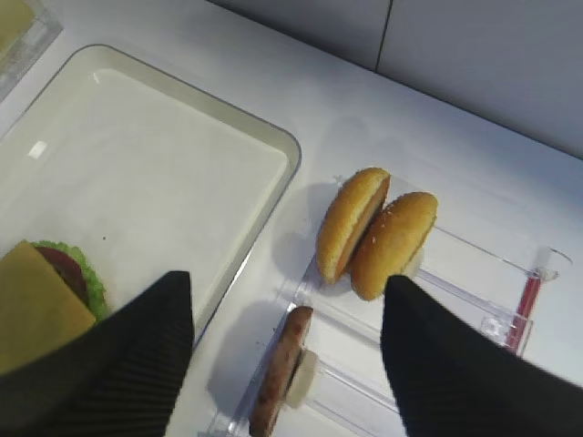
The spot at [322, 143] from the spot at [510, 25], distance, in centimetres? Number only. 18.3
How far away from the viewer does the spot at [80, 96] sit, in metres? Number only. 0.456
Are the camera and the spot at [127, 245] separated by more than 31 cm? Yes.
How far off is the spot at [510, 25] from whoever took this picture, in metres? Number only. 0.347
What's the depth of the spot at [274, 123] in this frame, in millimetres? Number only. 444
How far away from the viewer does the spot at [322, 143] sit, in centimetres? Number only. 43.5
